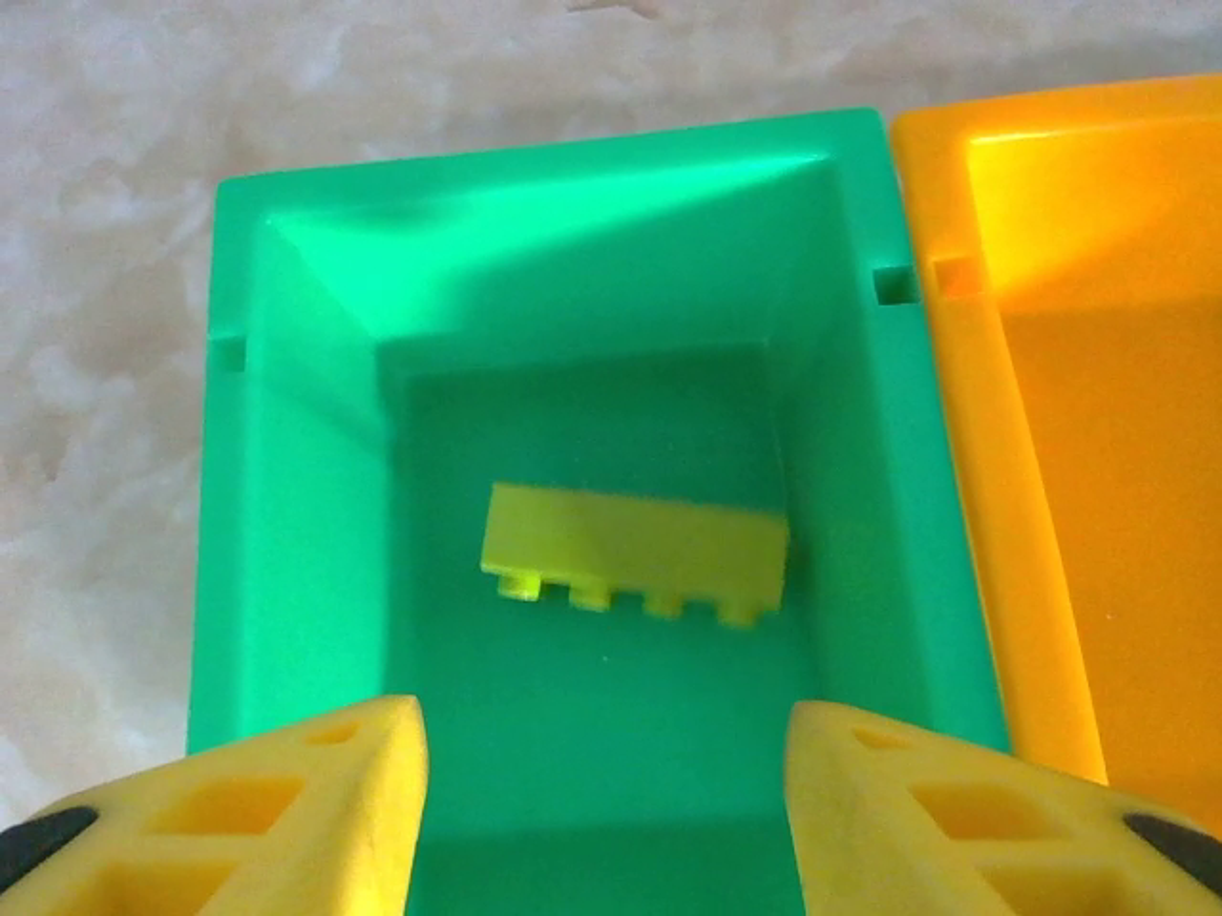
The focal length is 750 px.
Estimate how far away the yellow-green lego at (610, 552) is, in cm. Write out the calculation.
Actual size ≈ 6.3 cm
Edge pixels: (485, 539), (783, 572)
Size in the image = sqrt((783 - 485)^2 + (572 - 539)^2) = 300 px
Distance from the camera = focal length * actual size / size in the image = 750 * 6.3 / 300 = 15.8 cm
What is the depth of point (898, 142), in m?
0.13
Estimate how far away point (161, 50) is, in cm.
24.4
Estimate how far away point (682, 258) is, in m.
0.15
